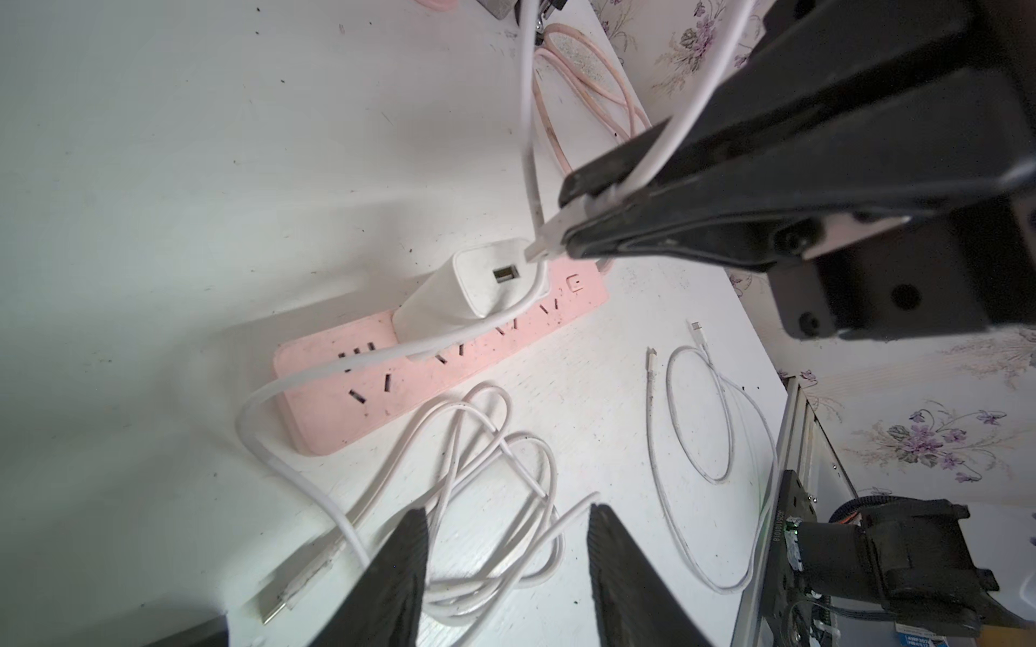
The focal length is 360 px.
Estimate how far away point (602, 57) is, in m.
0.52
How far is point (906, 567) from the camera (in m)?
0.31
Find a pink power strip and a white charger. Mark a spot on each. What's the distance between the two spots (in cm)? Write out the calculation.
Pink power strip: pixel (343, 405), depth ≈ 14.5 cm
White charger: pixel (487, 275), depth ≈ 13.4 cm
Difference in the image plane ≈ 7.5 cm
Depth difference = 14.5 - 13.4 = 1.1 cm
Distance = sqrt(difference in the image plane^2 + depth difference^2) = sqrt(7.5^2 + 1.1^2) = 7.6 cm
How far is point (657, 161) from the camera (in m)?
0.08
